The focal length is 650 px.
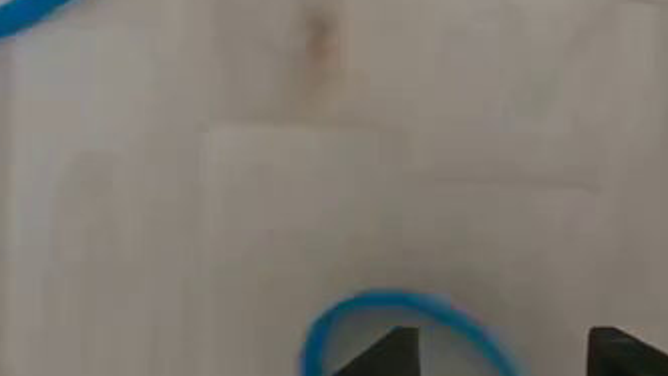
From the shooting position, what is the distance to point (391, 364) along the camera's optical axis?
8.8 cm

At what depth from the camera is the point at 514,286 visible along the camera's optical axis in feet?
0.47

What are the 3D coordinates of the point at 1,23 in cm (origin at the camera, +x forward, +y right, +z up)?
(16.9, -7.6, 3.8)

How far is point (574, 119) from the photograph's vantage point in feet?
0.47

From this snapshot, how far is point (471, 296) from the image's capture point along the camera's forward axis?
14.5 centimetres

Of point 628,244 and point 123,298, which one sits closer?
point 628,244

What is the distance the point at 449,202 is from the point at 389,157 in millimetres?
17

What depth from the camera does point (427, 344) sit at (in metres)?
0.15

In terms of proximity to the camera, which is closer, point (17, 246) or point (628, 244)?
point (628, 244)

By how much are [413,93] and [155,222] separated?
0.218ft

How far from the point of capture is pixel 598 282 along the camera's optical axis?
0.458 ft

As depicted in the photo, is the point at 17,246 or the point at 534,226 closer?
the point at 534,226

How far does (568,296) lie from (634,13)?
0.216ft

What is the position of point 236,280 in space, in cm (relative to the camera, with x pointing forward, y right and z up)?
(15.5, -2.2, -2.2)

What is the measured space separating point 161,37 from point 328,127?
0.04 metres

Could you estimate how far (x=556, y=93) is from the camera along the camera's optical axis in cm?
14.4

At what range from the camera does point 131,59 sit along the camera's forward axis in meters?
0.16

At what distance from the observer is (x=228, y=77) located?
15.8 centimetres

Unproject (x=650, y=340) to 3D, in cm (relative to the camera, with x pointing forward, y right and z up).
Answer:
(13.7, 7.1, -3.4)

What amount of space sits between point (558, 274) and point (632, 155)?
0.03 meters

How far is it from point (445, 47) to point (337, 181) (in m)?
0.04
